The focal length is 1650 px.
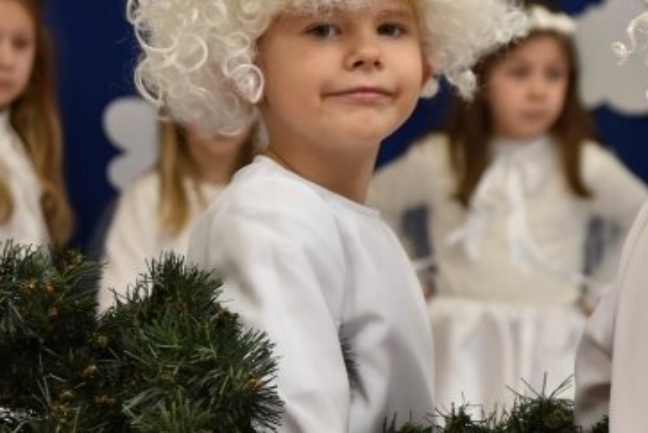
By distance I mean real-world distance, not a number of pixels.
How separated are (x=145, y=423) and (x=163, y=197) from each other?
3122 millimetres

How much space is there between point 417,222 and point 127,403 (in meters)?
3.27

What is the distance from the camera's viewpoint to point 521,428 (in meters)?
1.94

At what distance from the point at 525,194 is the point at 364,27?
2.64m

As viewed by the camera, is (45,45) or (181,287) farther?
(45,45)

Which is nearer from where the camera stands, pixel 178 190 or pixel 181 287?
pixel 181 287

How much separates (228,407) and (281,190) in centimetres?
44

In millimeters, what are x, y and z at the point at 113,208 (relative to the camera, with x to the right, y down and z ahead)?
(-633, -24, 5054)

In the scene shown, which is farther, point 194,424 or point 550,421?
point 550,421

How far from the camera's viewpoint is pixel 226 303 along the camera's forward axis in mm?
1867

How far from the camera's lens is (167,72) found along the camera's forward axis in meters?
2.25

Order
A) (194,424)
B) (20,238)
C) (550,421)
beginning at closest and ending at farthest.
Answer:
(194,424) → (550,421) → (20,238)

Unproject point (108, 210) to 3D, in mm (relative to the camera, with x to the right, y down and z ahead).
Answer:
(-662, -19, 5155)

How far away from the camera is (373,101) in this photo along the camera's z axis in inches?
85.0

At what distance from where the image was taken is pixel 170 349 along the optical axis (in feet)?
5.49

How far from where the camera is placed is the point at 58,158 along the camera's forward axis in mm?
4857

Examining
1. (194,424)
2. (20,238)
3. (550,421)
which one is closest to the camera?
(194,424)

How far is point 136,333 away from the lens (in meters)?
1.72

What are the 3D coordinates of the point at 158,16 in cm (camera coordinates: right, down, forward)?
(-22, -27, 225)

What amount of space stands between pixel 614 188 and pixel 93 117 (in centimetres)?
167

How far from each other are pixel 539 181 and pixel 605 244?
0.89 ft

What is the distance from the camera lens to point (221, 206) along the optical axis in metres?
2.04

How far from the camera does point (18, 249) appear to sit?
177 centimetres
